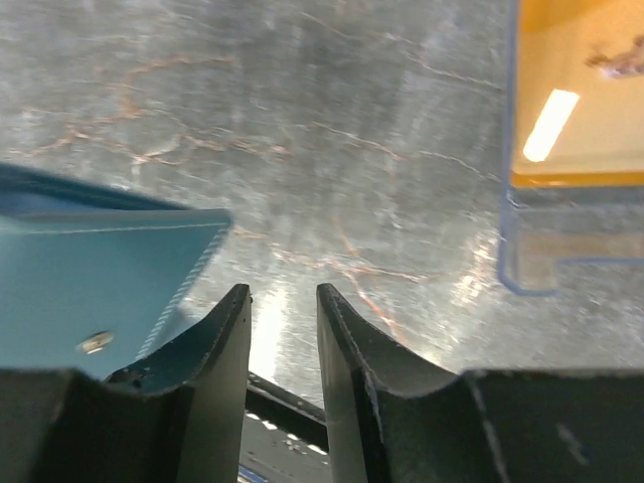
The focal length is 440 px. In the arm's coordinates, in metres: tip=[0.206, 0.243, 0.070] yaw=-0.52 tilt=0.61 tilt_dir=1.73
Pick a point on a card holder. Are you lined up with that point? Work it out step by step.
Card holder: pixel (35, 272)
Where the gripper would land if lowered straight down: (340, 228)
Gap right in the image ≈ -0.028 m
Gap up in the image ≈ 0.033 m (measured in the arm's xy plane; from this camera angle, the point appears below the landing spot)
Image right, in the arm's axes = (cos(yaw), sin(yaw)) = (cos(-0.52), sin(-0.52)) = (0.868, -0.497)
Image up, in the arm's axes = (-sin(yaw), cos(yaw)) = (0.497, 0.868)
Move = gap right × image right + gap up × image up = -0.028 × (0.868, -0.497) + 0.033 × (0.497, 0.868) = (-0.008, 0.043) m
Target = tip + move = (0.206, 0.243) + (-0.008, 0.043) = (0.198, 0.286) m
Distance to move = √((-0.008)² + 0.043²) = 0.044 m
Lined up (within 0.02 m)? 0.044 ≥ 0.02, so no
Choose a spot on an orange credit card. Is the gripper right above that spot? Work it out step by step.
Orange credit card: pixel (608, 91)
Where the gripper would land if lowered straight down: (340, 228)
Gap right in the image ≈ 0.086 m
Gap up in the image ≈ 0.064 m
Image right, in the arm's axes = (cos(yaw), sin(yaw)) = (cos(-0.52), sin(-0.52)) = (0.868, -0.497)
Image up, in the arm's axes = (-sin(yaw), cos(yaw)) = (0.497, 0.868)
Move = gap right × image right + gap up × image up = 0.086 × (0.868, -0.497) + 0.064 × (0.497, 0.868) = (0.106, 0.013) m
Target = tip + move = (0.206, 0.243) + (0.106, 0.013) = (0.312, 0.256) m
Distance to move = √(0.106² + 0.013²) = 0.107 m
Lined up (within 0.02 m)? 0.107 ≥ 0.02, so no
